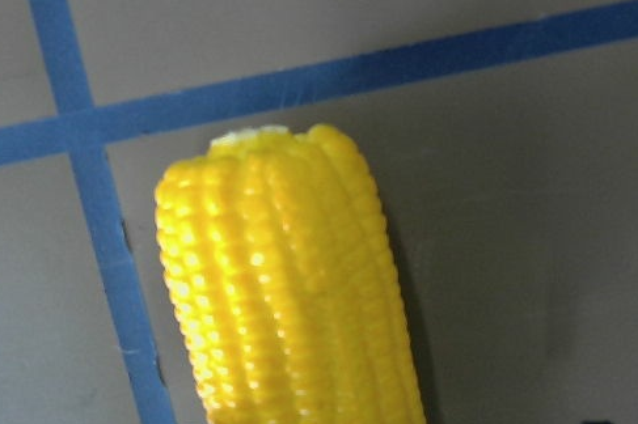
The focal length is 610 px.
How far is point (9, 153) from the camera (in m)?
0.16
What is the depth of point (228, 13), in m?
0.15
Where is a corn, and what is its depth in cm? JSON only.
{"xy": [278, 259], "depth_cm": 12.2}
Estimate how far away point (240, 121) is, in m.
0.16
